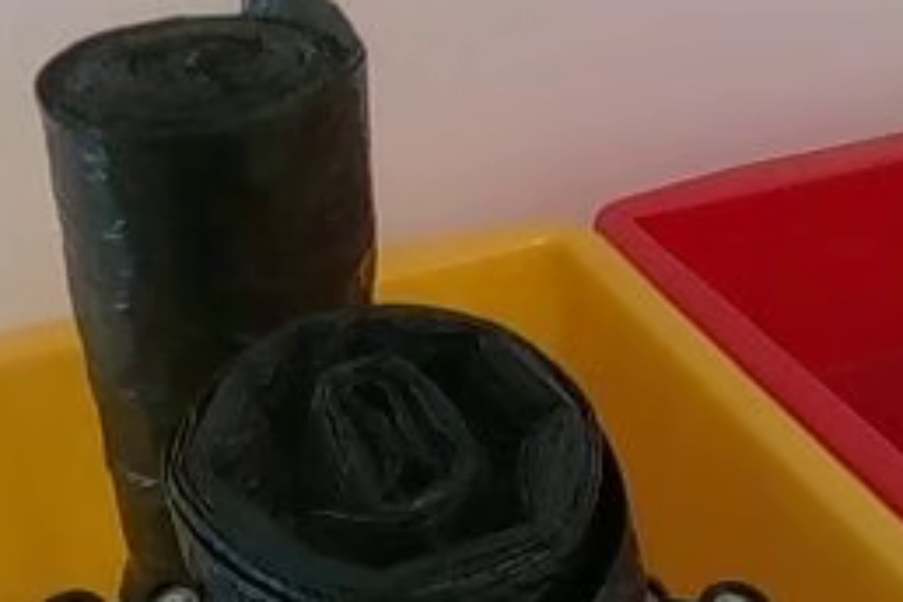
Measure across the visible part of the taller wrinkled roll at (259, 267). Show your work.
Real span ~ 4.6 cm
Endpoints: (71, 299), (372, 249)
Span in pixels = sqrt((372 - 71)**2 + (299 - 249)**2) = 305 px
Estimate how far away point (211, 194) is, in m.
0.19
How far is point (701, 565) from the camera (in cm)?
31.1
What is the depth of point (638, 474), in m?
0.33
